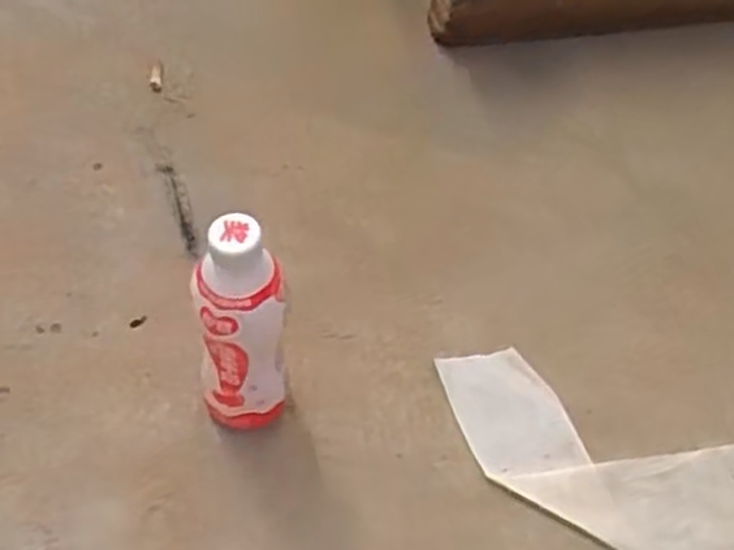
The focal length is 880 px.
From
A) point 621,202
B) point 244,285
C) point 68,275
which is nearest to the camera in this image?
point 244,285

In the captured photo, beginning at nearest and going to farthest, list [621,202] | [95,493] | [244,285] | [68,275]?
[244,285] < [95,493] < [68,275] < [621,202]

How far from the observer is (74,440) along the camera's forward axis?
63.6 cm

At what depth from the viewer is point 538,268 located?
0.760m

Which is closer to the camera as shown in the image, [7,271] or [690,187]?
[7,271]

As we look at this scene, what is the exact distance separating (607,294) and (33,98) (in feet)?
1.842

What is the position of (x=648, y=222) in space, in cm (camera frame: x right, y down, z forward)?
(24.7, -4.6, 79.6)

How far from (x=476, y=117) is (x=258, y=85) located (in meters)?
0.219

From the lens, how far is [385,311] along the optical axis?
2.397 ft

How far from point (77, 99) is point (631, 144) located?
0.532m

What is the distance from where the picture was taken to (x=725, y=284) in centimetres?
76.7

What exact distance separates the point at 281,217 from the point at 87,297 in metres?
0.184

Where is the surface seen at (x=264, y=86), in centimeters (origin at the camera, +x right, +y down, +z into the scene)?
(-10.3, -18.9, 87.6)

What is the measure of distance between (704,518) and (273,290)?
0.362 meters

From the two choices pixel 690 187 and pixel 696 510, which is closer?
pixel 696 510

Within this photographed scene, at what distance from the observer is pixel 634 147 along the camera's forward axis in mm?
853

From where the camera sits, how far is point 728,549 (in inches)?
25.29

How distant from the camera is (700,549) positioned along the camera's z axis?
0.640 metres

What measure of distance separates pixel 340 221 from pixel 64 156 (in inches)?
10.29

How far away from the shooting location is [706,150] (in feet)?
2.810

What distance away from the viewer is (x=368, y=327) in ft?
2.359

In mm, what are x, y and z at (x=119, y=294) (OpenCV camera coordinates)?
(-204, 16, 711)

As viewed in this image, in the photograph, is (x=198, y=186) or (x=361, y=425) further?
(x=198, y=186)
